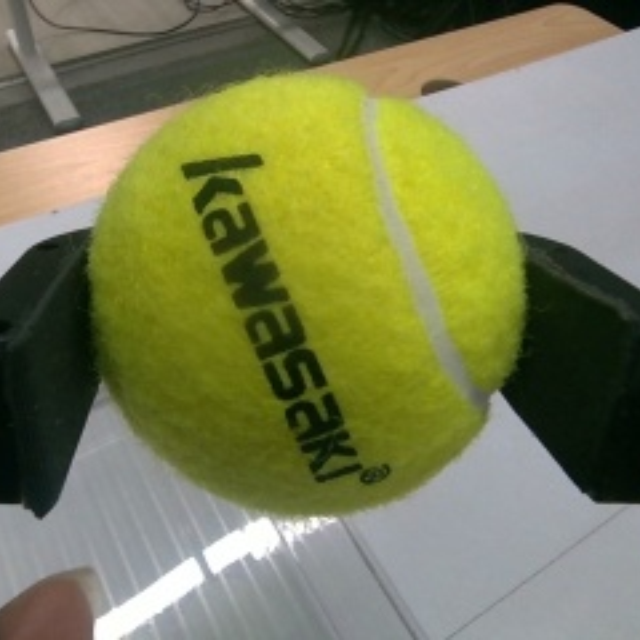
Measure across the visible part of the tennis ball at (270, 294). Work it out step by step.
True size ≈ 6.6 cm
Opposite edges: (94, 294), (524, 294)
Size in the image = 524 - 94 = 430 px
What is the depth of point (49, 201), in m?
0.40
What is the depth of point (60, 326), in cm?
8.7
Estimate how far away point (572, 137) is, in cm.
43.9
